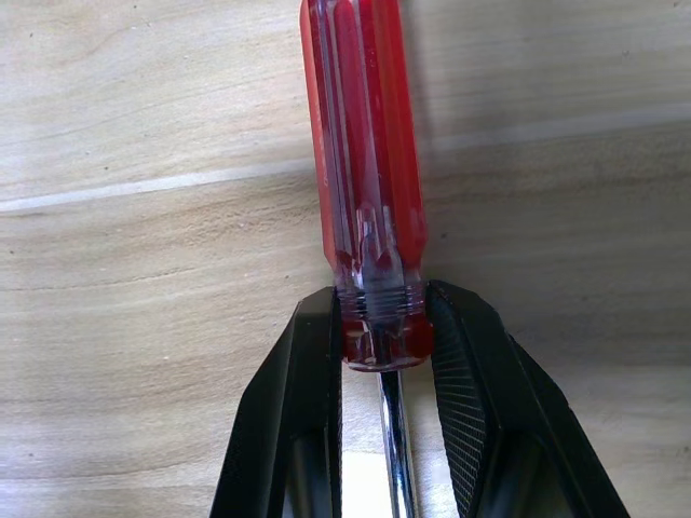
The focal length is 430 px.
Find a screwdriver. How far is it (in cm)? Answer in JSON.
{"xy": [358, 94], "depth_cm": 8.6}
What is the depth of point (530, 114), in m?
0.104
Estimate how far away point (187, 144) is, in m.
0.119
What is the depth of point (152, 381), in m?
0.117
